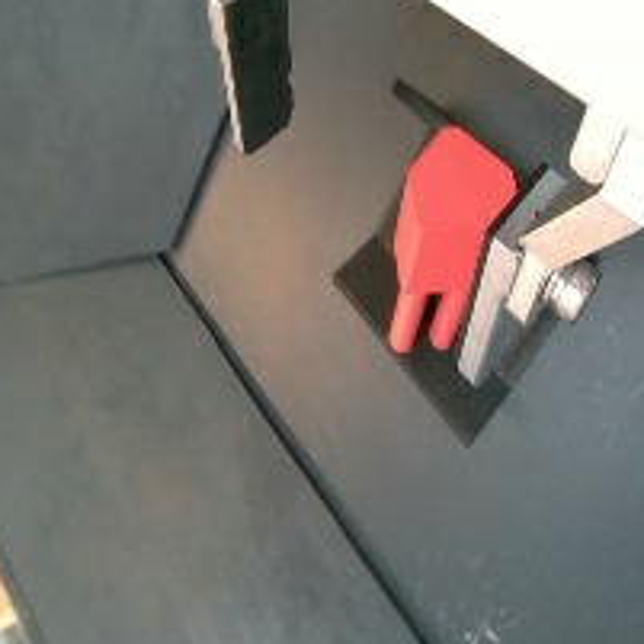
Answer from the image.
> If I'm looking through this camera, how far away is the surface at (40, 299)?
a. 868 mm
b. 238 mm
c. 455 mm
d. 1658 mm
c
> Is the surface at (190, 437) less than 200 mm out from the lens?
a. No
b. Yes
a
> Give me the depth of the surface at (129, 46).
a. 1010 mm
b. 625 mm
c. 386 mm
c
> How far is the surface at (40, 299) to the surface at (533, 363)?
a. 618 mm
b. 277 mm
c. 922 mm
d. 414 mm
d
